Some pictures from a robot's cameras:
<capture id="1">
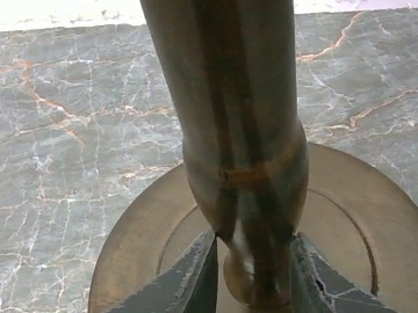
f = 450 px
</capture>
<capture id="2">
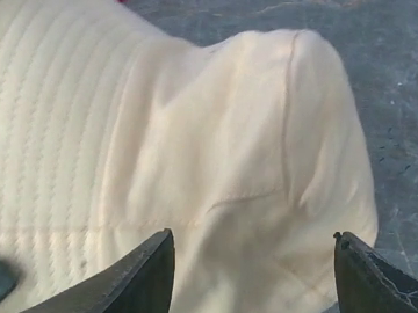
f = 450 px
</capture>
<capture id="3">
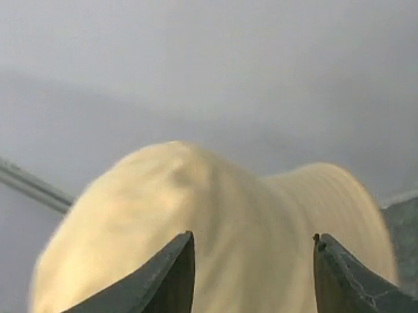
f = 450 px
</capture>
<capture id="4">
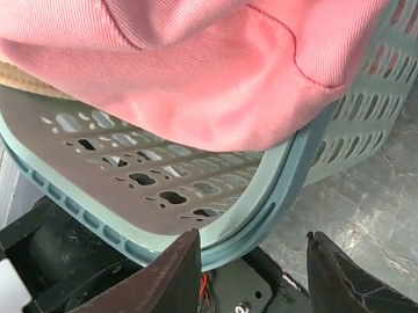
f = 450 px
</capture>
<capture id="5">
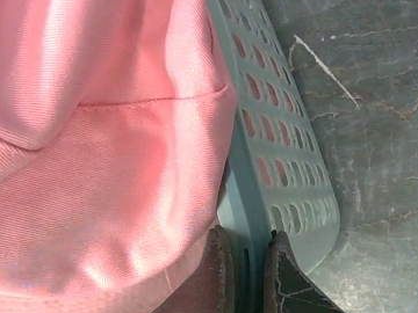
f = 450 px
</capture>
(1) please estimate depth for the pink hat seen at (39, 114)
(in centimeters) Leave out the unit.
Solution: 11.1
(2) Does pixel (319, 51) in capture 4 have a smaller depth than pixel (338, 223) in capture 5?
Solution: Yes.
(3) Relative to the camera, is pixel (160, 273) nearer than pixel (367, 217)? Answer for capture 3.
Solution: Yes.
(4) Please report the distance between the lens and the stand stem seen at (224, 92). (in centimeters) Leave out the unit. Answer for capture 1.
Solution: 9.4
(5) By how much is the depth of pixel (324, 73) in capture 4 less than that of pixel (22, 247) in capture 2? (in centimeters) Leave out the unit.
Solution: 5.2
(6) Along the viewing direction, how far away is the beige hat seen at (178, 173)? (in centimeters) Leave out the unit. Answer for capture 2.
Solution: 18.3
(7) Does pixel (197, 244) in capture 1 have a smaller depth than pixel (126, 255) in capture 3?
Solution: Yes.
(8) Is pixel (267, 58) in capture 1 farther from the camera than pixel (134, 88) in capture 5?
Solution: No.
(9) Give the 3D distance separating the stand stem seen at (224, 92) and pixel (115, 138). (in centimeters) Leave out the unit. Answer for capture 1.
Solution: 19.8
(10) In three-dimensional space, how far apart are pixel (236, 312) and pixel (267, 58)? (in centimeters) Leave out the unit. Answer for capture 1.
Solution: 11.7
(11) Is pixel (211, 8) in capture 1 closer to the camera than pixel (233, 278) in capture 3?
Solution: Yes.
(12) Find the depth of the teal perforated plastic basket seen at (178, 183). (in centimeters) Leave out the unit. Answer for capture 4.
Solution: 23.4
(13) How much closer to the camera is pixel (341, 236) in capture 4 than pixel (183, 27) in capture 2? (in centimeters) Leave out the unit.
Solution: 30.5
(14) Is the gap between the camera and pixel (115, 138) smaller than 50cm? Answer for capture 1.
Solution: Yes.
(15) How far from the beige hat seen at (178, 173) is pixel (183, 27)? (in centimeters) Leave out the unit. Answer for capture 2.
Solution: 46.7
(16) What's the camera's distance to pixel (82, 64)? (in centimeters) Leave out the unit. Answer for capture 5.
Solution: 11.7
